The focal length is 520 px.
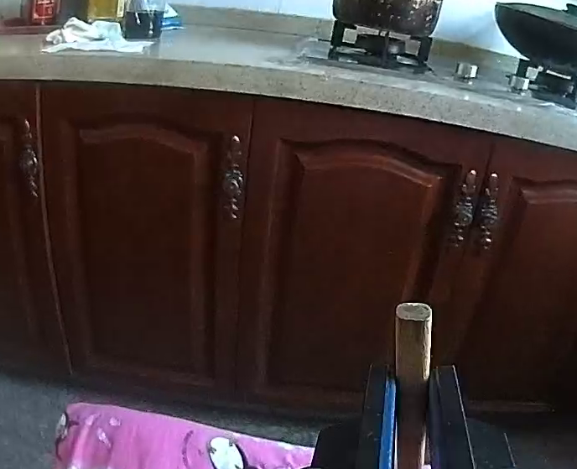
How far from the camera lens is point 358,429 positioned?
0.09 metres

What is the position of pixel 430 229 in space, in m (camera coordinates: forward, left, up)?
(0.884, -0.249, 0.010)

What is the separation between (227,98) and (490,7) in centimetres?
80.3

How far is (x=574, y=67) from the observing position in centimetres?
89.8

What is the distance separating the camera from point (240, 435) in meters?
0.43

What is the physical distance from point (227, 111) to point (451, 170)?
38.3 cm

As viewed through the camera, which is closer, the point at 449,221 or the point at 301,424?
the point at 449,221

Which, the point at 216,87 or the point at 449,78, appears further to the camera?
the point at 449,78

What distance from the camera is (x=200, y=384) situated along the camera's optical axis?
1104 millimetres

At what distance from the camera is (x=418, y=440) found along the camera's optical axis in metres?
0.11

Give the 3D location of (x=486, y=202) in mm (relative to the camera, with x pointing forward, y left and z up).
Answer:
(848, -339, 58)

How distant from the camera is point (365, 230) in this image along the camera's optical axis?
899 mm

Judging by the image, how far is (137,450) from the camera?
16.45 inches

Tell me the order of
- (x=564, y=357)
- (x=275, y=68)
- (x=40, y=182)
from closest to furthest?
(x=275, y=68)
(x=40, y=182)
(x=564, y=357)

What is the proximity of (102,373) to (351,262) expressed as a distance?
0.64m

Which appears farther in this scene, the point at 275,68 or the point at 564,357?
the point at 564,357

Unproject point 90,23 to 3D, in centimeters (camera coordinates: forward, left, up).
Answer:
(100.1, 44.9, 44.7)

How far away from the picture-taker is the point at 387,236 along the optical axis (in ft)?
2.95

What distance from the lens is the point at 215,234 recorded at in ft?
3.04

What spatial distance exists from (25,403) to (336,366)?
2.570ft

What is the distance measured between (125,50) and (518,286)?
84.2 centimetres

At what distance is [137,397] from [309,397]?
407 millimetres

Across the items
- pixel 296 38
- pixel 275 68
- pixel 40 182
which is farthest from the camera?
pixel 296 38
